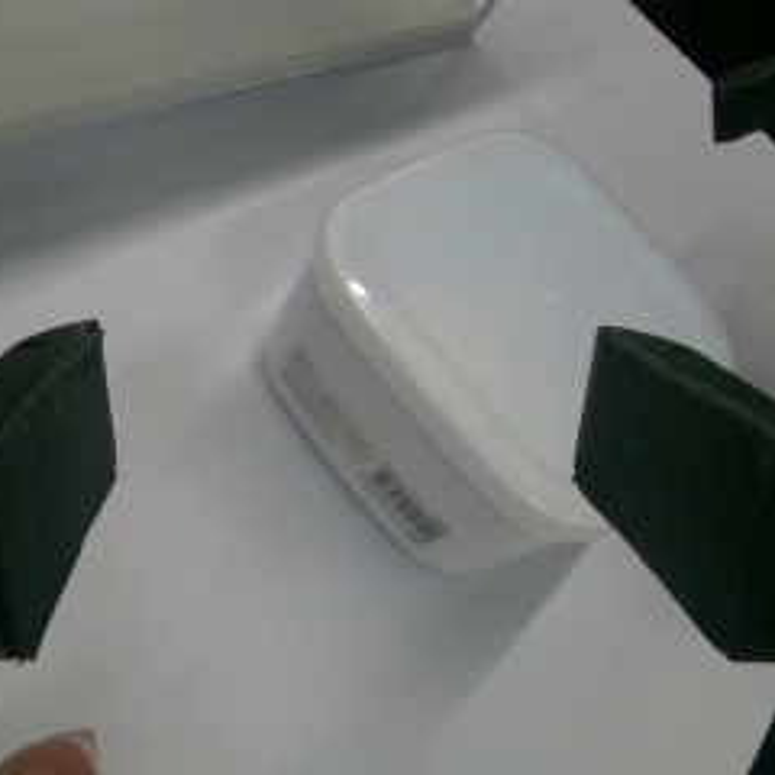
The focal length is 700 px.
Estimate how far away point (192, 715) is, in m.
0.173
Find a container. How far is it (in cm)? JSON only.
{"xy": [479, 259], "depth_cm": 19.8}
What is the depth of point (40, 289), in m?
0.214
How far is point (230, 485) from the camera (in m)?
0.207
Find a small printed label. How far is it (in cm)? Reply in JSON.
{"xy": [427, 527], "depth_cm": 19.5}
